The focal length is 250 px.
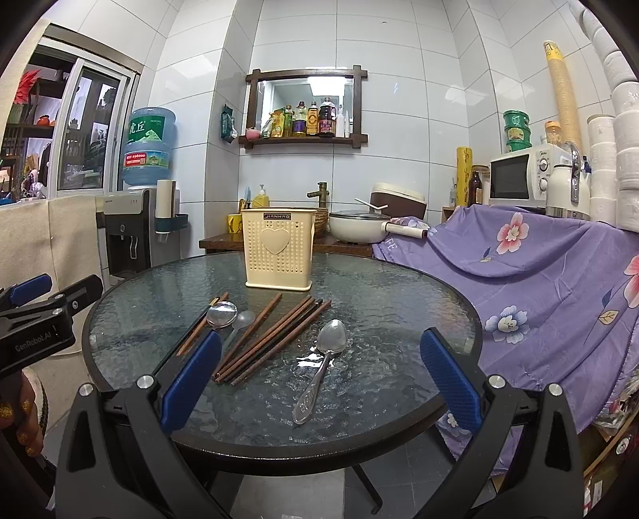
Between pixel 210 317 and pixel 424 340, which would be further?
pixel 210 317

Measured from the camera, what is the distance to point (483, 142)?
1.10 meters

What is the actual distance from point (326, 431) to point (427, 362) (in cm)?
11.8

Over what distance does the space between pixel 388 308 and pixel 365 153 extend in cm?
119.9

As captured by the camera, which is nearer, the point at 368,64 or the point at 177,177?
the point at 177,177

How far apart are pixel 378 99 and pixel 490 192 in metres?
0.88

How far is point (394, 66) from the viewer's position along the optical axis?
3.952 ft

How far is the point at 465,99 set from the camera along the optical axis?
1.20m

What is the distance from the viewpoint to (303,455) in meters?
0.13

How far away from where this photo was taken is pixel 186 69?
0.94m

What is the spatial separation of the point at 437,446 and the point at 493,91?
1.68 meters

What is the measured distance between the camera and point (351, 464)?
5.45 inches

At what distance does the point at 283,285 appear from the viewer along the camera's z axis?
1.592 ft

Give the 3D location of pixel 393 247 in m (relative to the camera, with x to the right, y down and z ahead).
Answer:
(0.310, -0.043, 0.991)

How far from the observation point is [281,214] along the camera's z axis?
1.477 ft

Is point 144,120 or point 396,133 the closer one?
point 144,120

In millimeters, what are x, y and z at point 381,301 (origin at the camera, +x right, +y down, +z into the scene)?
(115, 82, 442)

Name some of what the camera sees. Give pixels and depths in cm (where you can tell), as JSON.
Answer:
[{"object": "purple flowered cloth", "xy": [550, 272]}, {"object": "steel spoon", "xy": [323, 365], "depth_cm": 25.2}]
